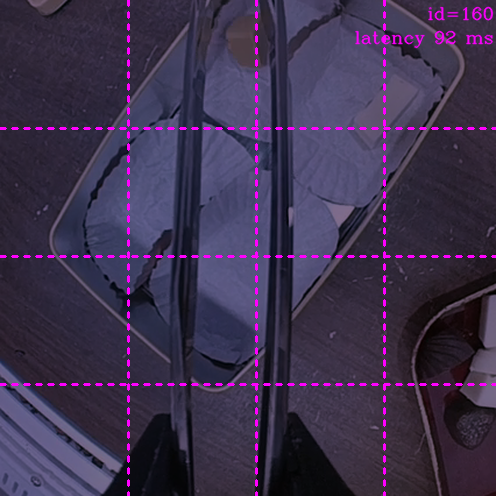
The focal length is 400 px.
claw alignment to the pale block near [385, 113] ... 76 mm right, 63 mm up.
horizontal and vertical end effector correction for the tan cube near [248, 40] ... 12 mm right, 95 mm up.
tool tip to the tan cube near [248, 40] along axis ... 142 mm.
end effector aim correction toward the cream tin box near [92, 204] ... 70 mm left, 12 mm up.
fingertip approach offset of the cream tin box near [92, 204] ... 125 mm.
